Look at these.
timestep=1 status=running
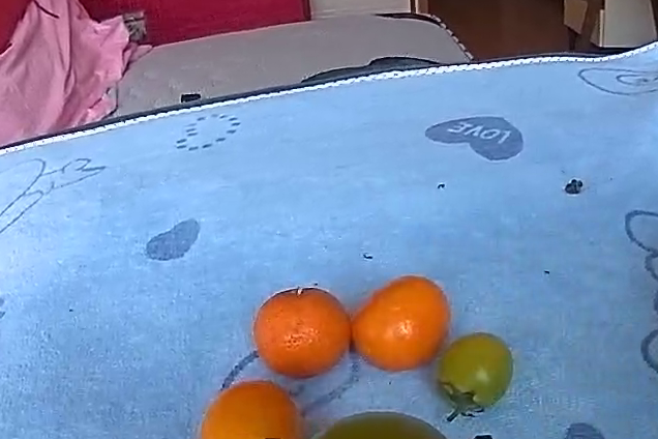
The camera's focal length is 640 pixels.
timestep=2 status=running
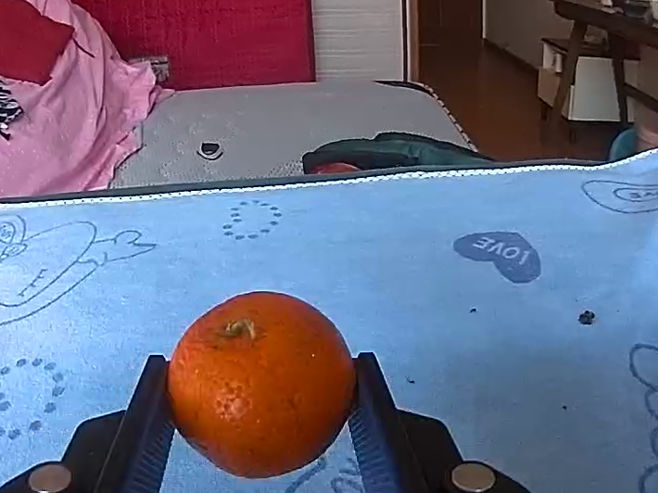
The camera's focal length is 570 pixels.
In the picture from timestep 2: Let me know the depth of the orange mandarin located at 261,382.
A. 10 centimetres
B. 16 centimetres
A
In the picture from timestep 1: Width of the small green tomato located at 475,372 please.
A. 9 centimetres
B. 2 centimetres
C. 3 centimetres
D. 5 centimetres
C
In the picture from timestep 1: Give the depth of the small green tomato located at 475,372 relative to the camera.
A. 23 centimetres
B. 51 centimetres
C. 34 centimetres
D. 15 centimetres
A
